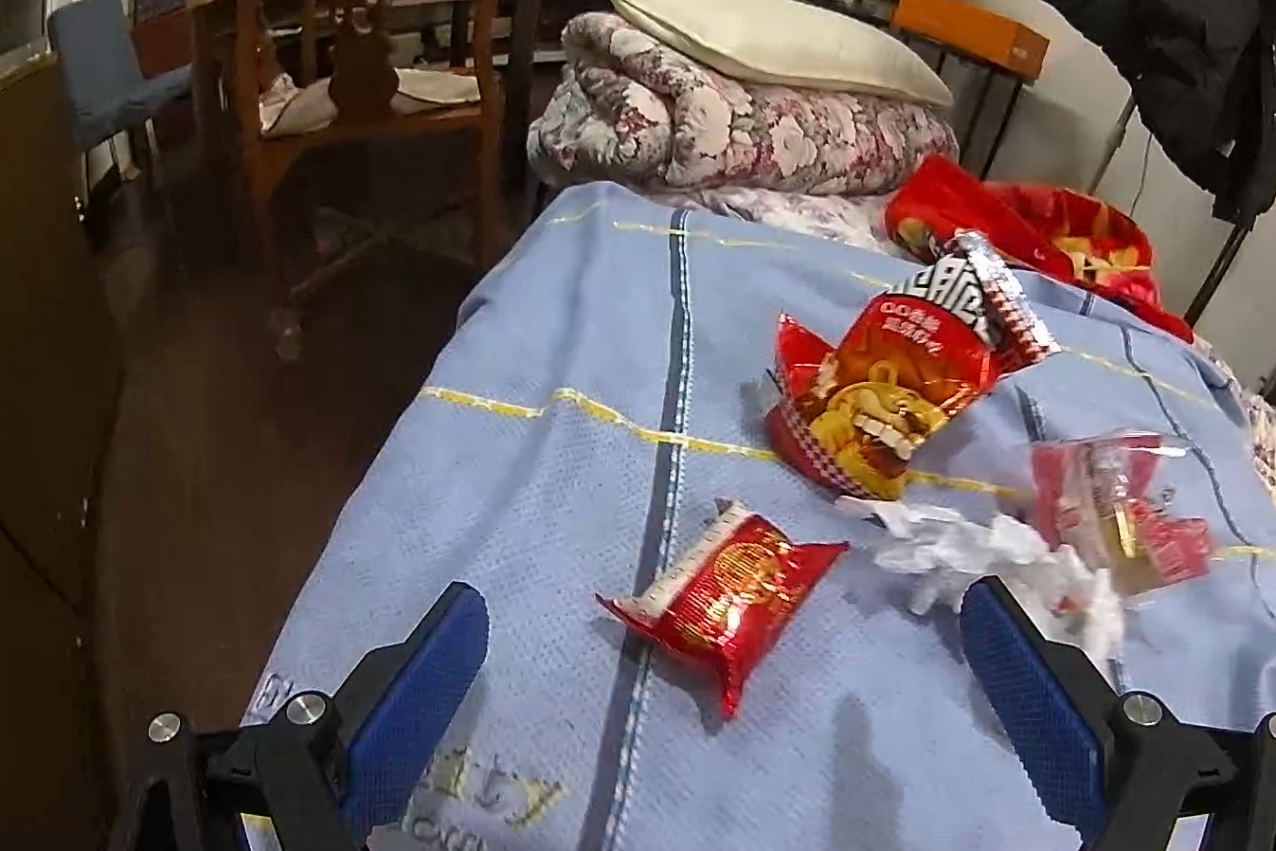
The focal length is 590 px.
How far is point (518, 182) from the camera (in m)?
1.372
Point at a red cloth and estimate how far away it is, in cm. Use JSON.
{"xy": [1055, 242], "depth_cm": 82.7}
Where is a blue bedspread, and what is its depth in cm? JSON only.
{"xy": [554, 479], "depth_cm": 18.1}
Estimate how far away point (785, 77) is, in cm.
81.7
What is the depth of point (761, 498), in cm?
19.3
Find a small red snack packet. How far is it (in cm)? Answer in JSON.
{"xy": [732, 599], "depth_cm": 13.9}
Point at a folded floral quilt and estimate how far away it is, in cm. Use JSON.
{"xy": [744, 119], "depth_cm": 78.6}
